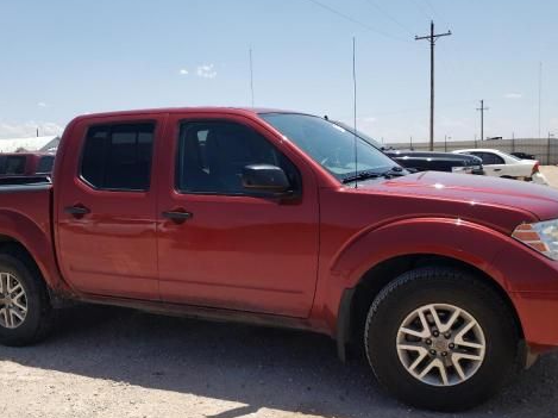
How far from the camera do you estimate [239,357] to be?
4.54 meters

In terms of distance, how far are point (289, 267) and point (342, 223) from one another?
45 cm

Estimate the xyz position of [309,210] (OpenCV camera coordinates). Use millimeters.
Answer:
(191, 9, 3768)

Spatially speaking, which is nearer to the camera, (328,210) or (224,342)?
(328,210)

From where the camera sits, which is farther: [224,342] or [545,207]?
[224,342]

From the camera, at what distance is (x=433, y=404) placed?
3.51 metres

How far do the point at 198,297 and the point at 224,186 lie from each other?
2.60ft

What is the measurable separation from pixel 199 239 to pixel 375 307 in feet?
4.19

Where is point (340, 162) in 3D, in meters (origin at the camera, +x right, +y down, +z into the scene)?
(0.43, -0.32, 4.24)

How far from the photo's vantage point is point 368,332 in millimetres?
3637

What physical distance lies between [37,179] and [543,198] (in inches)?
170

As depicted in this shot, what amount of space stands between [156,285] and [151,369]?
632 mm

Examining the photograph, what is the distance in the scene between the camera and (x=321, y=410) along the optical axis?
3.63 m

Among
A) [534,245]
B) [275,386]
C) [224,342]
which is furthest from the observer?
[224,342]

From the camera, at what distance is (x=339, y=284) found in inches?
145

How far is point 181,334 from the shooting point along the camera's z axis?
16.9ft

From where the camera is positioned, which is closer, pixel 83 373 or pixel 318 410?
pixel 318 410

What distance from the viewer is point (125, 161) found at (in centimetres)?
451

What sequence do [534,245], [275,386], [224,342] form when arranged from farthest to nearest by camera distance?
[224,342]
[275,386]
[534,245]

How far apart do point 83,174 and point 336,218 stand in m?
2.12

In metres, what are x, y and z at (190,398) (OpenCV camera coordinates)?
(-0.57, 1.22, 3.84)

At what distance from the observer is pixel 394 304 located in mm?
3546

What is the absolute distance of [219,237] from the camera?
4022 millimetres
